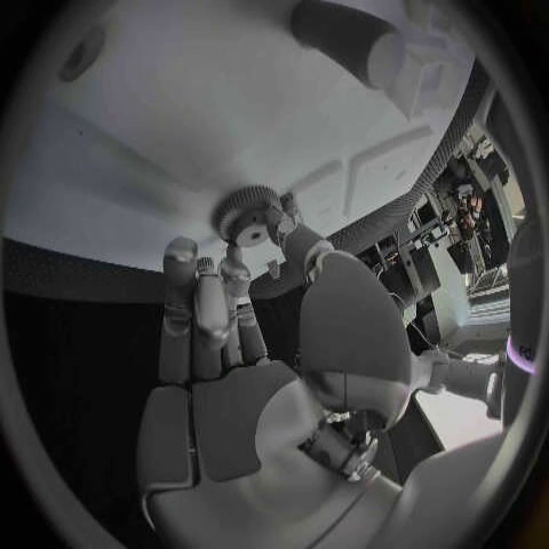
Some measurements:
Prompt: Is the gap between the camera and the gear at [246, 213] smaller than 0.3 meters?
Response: yes

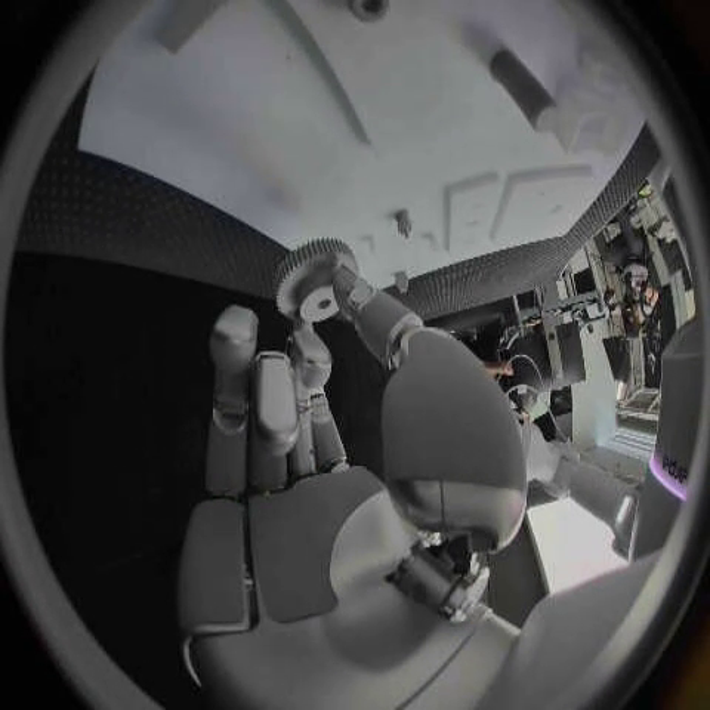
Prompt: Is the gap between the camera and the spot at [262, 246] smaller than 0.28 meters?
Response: yes

